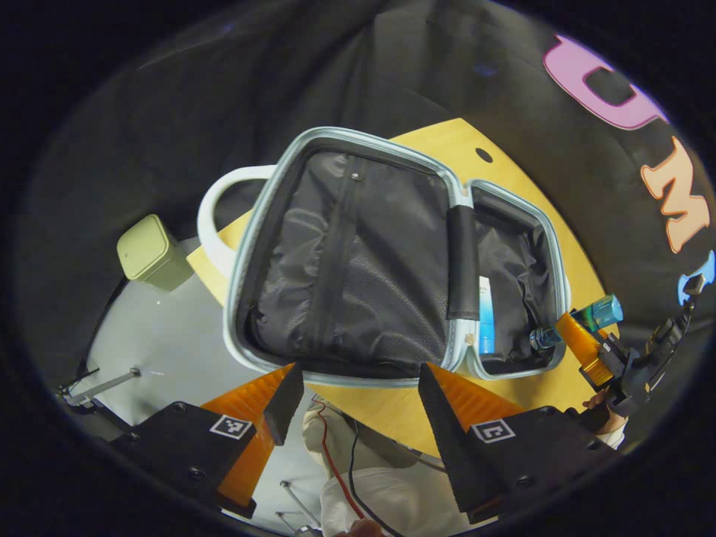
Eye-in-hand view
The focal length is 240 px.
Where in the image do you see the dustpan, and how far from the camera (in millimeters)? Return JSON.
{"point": null, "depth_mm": null}
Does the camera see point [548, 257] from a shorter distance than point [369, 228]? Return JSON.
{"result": false}
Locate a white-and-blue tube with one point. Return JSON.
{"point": [486, 317]}
